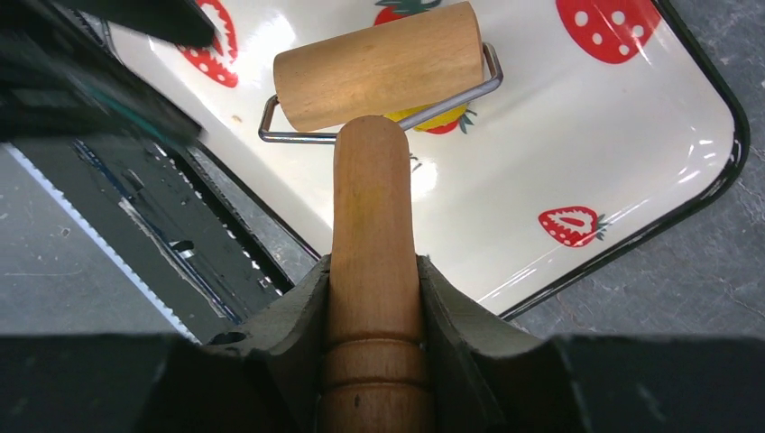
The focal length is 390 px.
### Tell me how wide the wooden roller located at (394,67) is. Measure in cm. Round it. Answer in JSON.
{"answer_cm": 4}

